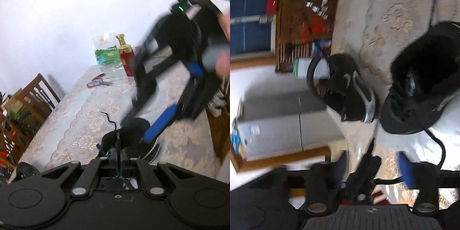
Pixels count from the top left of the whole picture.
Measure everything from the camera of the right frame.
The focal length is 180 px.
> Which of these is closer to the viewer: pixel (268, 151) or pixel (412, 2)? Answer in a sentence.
In the comparison between pixel (268, 151) and pixel (412, 2), the closer to the camera is pixel (412, 2).
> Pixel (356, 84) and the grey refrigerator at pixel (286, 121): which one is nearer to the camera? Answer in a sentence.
When pixel (356, 84) and the grey refrigerator at pixel (286, 121) are compared by distance to the camera, the closer is pixel (356, 84).
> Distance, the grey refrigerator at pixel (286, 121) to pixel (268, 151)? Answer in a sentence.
As the crow flies, the grey refrigerator at pixel (286, 121) to pixel (268, 151) is 47 centimeters.
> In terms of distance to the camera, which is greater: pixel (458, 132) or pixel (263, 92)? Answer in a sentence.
Between pixel (458, 132) and pixel (263, 92), the greater distance from the camera belongs to pixel (263, 92).
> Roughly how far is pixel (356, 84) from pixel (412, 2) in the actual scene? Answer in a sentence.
The estimated distance from pixel (412, 2) to pixel (356, 84) is 28 centimeters.
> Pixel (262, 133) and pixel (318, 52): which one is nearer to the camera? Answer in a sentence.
Of pixel (262, 133) and pixel (318, 52), the lower depth value goes to pixel (318, 52).
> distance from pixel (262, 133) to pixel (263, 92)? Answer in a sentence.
Pixel (262, 133) and pixel (263, 92) are 65 centimeters apart.
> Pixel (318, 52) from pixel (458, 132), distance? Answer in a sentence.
The real-world distance between pixel (318, 52) and pixel (458, 132) is approximately 154 centimeters.
